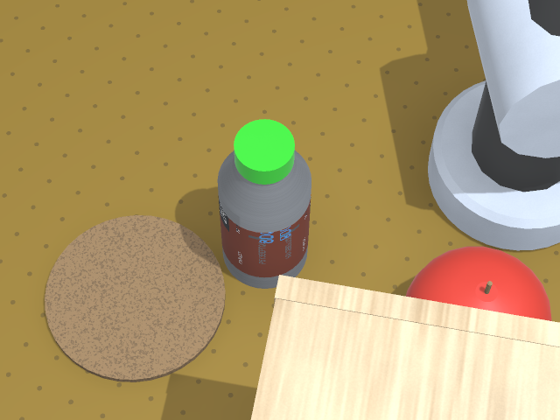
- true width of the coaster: 0.100 m.
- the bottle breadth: 0.047 m.
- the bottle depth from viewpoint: 0.623 m.
